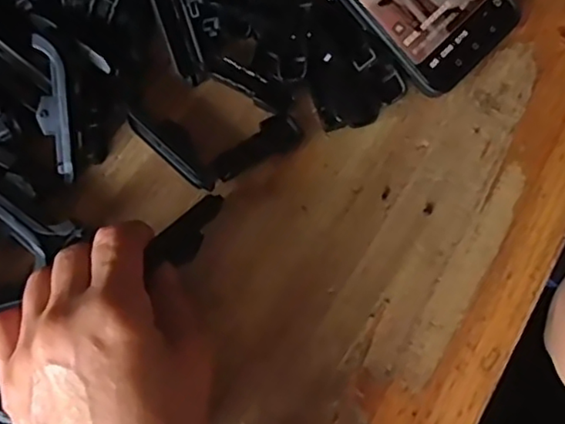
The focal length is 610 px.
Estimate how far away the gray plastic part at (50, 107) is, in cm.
30.8
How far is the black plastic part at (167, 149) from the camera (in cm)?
32.0
